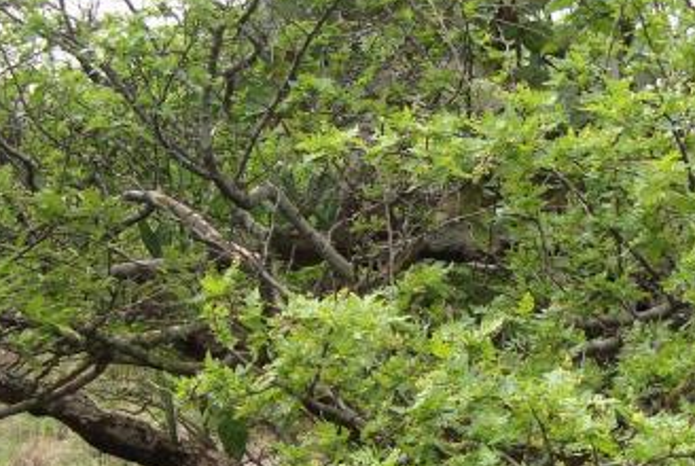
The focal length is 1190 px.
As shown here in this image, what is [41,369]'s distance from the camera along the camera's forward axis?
4346 millimetres

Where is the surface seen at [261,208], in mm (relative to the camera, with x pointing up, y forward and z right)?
(84, 4341, -306)

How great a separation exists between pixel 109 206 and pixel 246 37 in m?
0.76

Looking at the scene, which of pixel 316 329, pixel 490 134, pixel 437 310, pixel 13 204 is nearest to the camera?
pixel 316 329

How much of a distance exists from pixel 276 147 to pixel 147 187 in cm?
57

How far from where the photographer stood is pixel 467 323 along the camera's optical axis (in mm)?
2669

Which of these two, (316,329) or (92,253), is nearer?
(316,329)

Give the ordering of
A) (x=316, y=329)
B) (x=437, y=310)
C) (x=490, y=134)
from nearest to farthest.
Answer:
(x=316, y=329) < (x=490, y=134) < (x=437, y=310)

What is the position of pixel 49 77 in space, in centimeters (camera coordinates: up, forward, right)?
(52, 417, -100)

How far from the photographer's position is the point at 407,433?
8.11 ft

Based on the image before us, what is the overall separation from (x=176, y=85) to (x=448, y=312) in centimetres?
131

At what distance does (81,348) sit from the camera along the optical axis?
4.14 meters

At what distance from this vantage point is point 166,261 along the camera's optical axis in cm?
383

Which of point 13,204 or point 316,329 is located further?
point 13,204

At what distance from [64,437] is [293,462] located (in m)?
6.66

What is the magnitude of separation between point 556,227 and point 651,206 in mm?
375

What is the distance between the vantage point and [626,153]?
2.88 m

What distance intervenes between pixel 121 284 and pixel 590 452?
211 cm

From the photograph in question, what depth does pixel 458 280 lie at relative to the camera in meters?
4.19

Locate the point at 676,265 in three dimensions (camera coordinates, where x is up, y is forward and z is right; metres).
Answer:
(-0.08, 2.94, 0.82)

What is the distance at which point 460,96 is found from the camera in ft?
13.5

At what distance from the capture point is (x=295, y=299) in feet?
8.19

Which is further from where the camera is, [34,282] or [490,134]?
[34,282]
